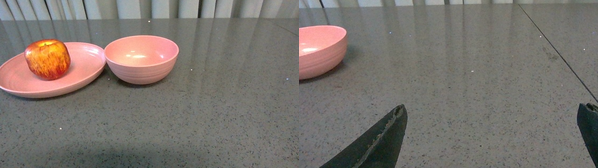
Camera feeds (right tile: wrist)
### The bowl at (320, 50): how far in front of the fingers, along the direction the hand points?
198 mm

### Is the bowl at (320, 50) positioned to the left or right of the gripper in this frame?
Left

